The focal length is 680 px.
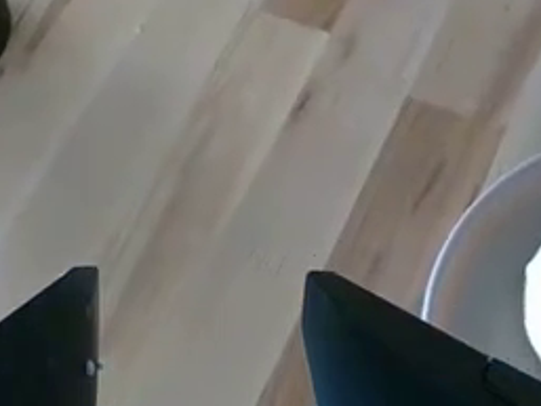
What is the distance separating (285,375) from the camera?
277mm

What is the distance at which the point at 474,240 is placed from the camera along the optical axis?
0.969ft

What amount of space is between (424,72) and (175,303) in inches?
6.13

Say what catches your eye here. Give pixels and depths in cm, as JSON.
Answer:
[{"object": "donut plate", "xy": [464, 257], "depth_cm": 29.2}]

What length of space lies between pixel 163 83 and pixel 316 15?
8.3 cm

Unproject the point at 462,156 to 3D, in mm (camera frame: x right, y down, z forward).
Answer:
(81, -20, 311)

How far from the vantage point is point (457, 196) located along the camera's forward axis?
0.305 meters

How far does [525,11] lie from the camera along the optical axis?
0.340 meters

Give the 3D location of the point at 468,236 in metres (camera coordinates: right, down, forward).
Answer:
(0.078, 0.013, 0.294)

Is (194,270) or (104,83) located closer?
(194,270)

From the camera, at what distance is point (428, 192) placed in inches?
12.01

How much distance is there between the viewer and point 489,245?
294 millimetres

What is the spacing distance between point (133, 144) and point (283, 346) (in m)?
0.116

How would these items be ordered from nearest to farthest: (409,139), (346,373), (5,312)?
(346,373), (5,312), (409,139)

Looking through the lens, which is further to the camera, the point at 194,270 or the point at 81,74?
the point at 81,74

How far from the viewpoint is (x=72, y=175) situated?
0.313 m

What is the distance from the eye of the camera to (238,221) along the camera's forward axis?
11.89 inches

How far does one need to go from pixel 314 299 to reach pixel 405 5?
27.0cm
